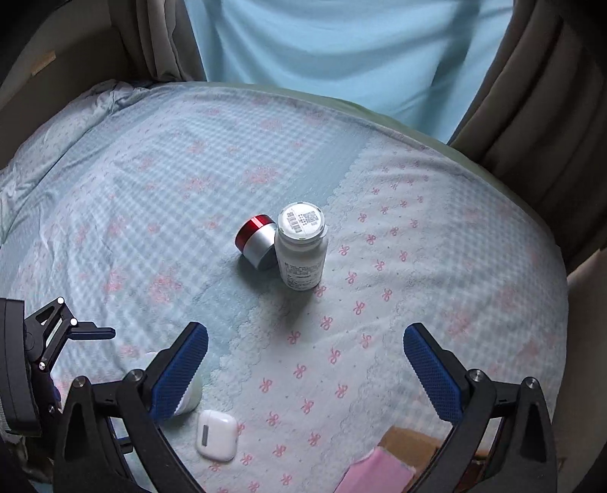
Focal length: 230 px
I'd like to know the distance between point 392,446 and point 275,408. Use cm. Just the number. 12.5
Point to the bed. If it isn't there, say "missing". 160,189
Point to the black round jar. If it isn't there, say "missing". missing
